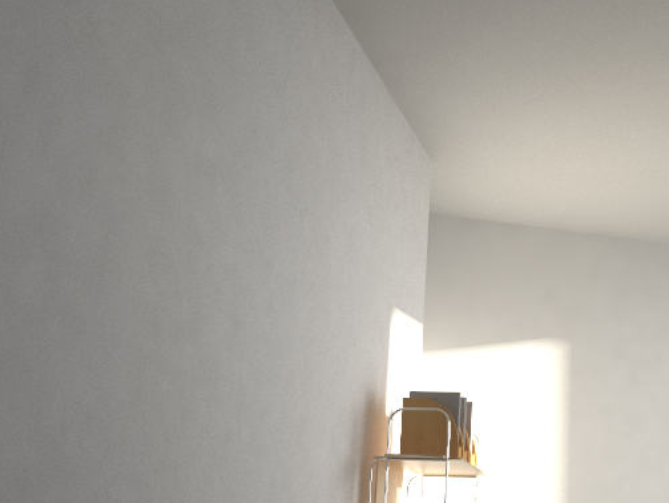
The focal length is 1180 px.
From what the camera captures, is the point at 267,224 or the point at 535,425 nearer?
the point at 267,224

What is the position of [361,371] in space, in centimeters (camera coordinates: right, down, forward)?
(11, 48, 471)

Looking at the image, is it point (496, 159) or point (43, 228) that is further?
point (496, 159)

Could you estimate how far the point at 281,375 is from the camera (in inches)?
152

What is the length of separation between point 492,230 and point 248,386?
11.3 feet

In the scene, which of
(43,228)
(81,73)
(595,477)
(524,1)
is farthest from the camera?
(595,477)

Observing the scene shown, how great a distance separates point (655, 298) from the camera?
22.4ft

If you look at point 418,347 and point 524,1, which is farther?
point 418,347

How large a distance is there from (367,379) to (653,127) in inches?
71.1

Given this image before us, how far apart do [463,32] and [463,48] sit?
0.14m

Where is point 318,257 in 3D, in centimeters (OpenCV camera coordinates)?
(-6, 2, 424)

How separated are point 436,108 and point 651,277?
223cm

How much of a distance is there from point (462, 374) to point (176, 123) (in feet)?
12.1

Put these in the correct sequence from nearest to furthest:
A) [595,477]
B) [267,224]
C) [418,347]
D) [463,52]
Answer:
[267,224] < [463,52] < [418,347] < [595,477]

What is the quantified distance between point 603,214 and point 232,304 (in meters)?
3.59

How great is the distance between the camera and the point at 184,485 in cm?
315

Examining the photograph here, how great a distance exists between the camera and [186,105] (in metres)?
3.22

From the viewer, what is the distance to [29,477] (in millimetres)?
2459

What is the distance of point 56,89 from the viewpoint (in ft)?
8.52

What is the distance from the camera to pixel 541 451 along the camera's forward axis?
647 centimetres

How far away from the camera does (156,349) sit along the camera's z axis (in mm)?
3012

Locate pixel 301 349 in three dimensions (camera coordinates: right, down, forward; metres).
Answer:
(-0.11, 0.33, 4.04)

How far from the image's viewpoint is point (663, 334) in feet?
22.3
